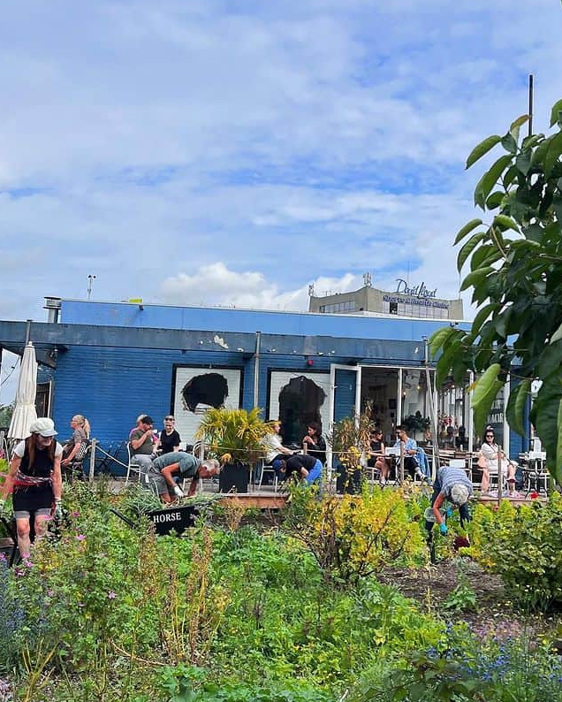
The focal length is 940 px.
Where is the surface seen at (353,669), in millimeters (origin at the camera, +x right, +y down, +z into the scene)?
(363, 1602, 4702)

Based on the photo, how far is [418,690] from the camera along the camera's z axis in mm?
3038

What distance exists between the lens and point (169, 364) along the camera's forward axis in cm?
2032

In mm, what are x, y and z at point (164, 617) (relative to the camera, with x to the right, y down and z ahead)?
(-665, 1533, 5446)

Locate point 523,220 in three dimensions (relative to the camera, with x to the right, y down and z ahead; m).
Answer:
(0.58, -0.31, 2.21)

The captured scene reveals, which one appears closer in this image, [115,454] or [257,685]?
[257,685]

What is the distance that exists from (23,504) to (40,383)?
47.8ft

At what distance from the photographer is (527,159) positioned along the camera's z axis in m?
2.14

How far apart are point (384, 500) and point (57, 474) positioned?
2911 mm

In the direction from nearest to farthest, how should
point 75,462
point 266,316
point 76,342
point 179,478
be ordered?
point 179,478
point 75,462
point 76,342
point 266,316

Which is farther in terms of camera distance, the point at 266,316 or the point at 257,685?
the point at 266,316

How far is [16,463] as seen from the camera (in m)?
8.35

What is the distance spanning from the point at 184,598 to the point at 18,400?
11.5 metres

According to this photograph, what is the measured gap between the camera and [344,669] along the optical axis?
4.72 metres

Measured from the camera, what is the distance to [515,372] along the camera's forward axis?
6.90 ft

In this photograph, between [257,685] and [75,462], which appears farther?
[75,462]

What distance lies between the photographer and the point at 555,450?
1681mm

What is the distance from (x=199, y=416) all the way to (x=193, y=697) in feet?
54.2

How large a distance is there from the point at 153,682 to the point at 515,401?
120 inches

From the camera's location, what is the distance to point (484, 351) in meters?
2.29

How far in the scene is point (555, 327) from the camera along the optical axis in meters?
2.13

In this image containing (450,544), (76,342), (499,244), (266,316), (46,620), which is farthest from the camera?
(266,316)

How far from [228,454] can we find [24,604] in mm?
8903
